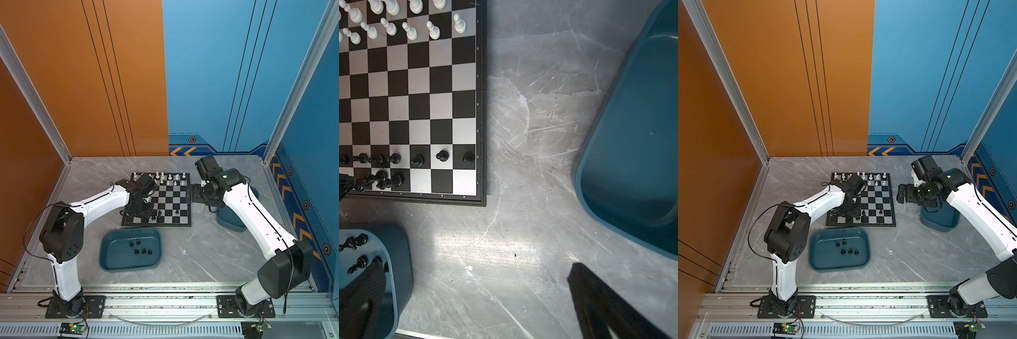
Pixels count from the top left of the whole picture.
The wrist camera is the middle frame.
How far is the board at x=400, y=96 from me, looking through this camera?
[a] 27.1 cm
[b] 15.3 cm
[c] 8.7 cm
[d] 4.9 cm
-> a
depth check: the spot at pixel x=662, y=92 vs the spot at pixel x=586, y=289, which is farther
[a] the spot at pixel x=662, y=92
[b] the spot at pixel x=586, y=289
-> a
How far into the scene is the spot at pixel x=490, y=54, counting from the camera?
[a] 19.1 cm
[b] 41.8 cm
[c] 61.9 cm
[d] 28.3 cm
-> d
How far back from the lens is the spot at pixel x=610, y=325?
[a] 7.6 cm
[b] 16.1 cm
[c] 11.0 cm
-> a
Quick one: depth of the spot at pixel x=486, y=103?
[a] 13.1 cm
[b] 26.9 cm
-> b
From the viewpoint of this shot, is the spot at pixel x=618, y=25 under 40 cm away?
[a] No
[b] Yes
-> b
